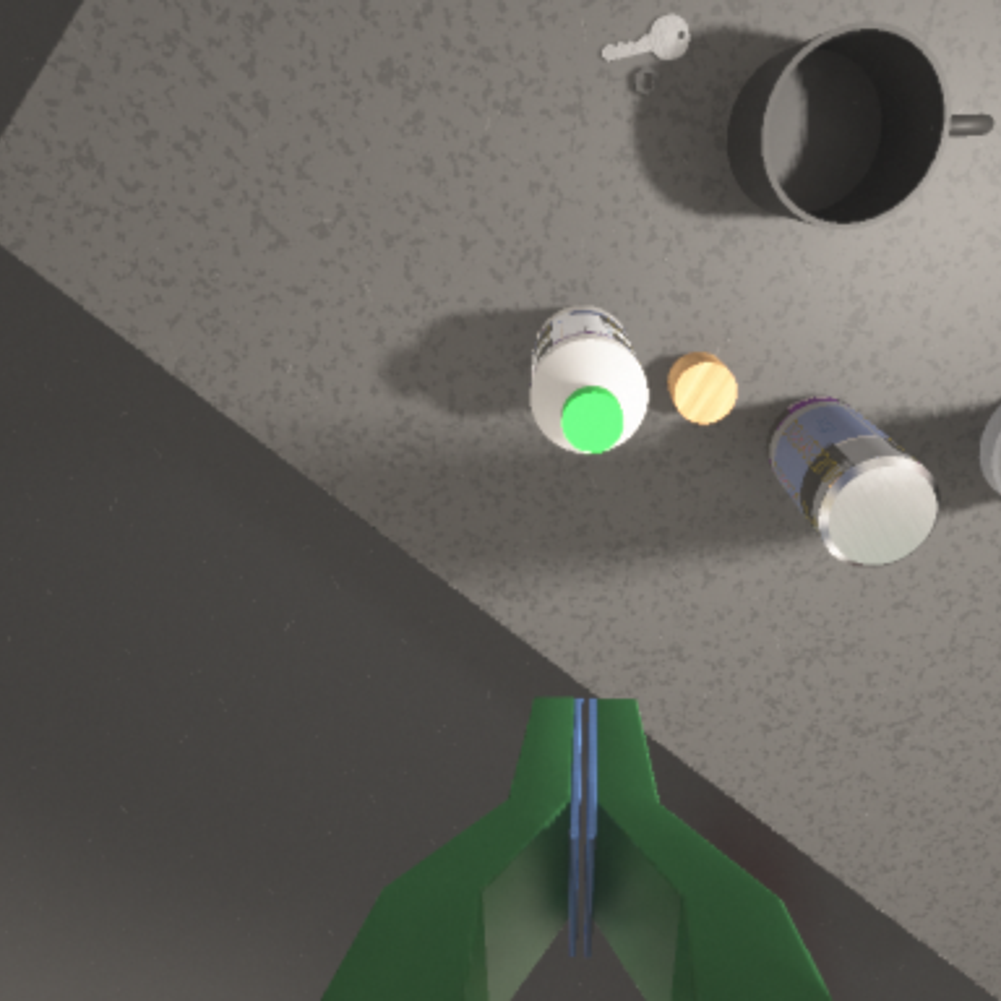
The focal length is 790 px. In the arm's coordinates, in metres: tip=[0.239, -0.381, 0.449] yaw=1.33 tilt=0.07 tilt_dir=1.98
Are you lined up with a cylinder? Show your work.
Cylinder: pixel (702, 387)
Spot straight below the gripper: (557, 304)
Offset right in the picture ≈ 0.088 m
Offset up in the picture ≈ -0.044 m
Picture right, in the arm's axes = (cos(yaw), sin(yaw)) = (cos(1.33), sin(1.33)) = (0.238, 0.971)
Picture up, in the arm's axes = (-sin(yaw), cos(yaw)) = (-0.971, 0.238)
Move = offset right × picture right + offset up × picture up = 0.088 × (0.238, 0.971) + (-0.044) × (-0.971, 0.238) = (0.064, 0.075) m
Goal = tip + move = (0.239, -0.381) + (0.064, 0.075) = (0.303, -0.306) m
Distance to move = √(0.064² + 0.075²) = 0.099 m
Lined up (within 0.02 m)? 0.099 ≥ 0.02, so no
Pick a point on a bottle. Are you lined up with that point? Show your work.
Bottle: pixel (587, 381)
Spot straight below the gripper: (557, 304)
Offset right in the picture ≈ 0.013 m
Offset up in the picture ≈ -0.016 m
Picture right, in the arm's axes = (cos(yaw), sin(yaw)) = (cos(1.33), sin(1.33)) = (0.238, 0.971)
Picture up, in the arm's axes = (-sin(yaw), cos(yaw)) = (-0.971, 0.238)
Move = offset right × picture right + offset up × picture up = 0.013 × (0.238, 0.971) + (-0.016) × (-0.971, 0.238) = (0.019, 0.009) m
Goal = tip + move = (0.239, -0.381) + (0.019, 0.009) = (0.258, -0.372) m
Distance to move = √(0.019² + 0.009²) = 0.021 m
Lined up (within 0.02 m)? 0.021 ≥ 0.02, so no
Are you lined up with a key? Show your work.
Key: pixel (655, 40)
Spot straight below the gripper: (557, 304)
Offset right in the picture ≈ 0.053 m
Offset up in the picture ≈ 0.144 m
Picture right, in the arm's axes = (cos(yaw), sin(yaw)) = (cos(1.33), sin(1.33)) = (0.238, 0.971)
Picture up, in the arm's axes = (-sin(yaw), cos(yaw)) = (-0.971, 0.238)
Move = offset right × picture right + offset up × picture up = 0.053 × (0.238, 0.971) + 0.144 × (-0.971, 0.238) = (-0.127, 0.086) m
Goal = tip + move = (0.239, -0.381) + (-0.127, 0.086) = (0.112, -0.295) m
Distance to move = √((-0.127)² + 0.086²) = 0.153 m
Lined up (within 0.02 m)? 0.153 ≥ 0.02, so no
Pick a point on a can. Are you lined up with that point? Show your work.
Can: pixel (853, 483)
Spot straight below the gripper: (557, 304)
Offset right in the picture ≈ 0.153 m
Offset up in the picture ≈ -0.070 m
Picture right, in the arm's axes = (cos(yaw), sin(yaw)) = (cos(1.33), sin(1.33)) = (0.238, 0.971)
Picture up, in the arm's axes = (-sin(yaw), cos(yaw)) = (-0.971, 0.238)
Move = offset right × picture right + offset up × picture up = 0.153 × (0.238, 0.971) + (-0.070) × (-0.971, 0.238) = (0.104, 0.132) m
Goal = tip + move = (0.239, -0.381) + (0.104, 0.132) = (0.343, -0.249) m
Distance to move = √(0.104² + 0.132²) = 0.168 m
Lined up (within 0.02 m)? 0.168 ≥ 0.02, so no
